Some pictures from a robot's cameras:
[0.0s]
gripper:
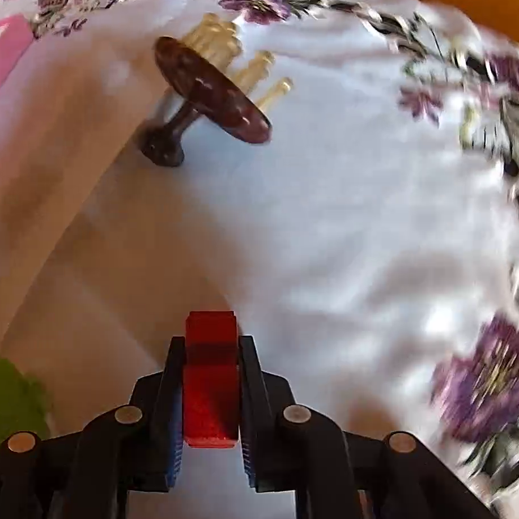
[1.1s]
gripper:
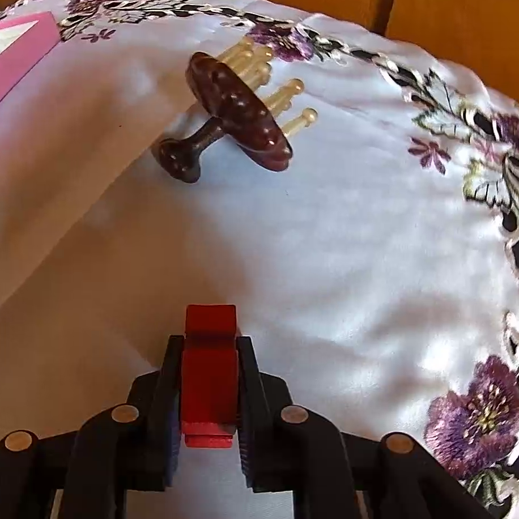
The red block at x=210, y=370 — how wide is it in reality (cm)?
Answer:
1.6 cm
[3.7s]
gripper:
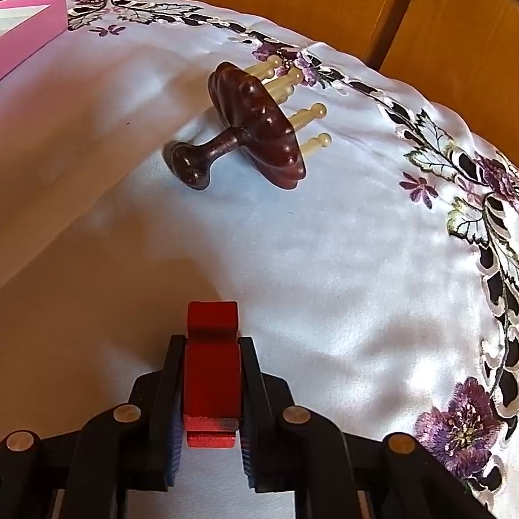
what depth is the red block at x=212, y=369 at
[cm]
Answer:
9.7 cm
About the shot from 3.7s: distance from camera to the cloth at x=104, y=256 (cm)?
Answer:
13.2 cm
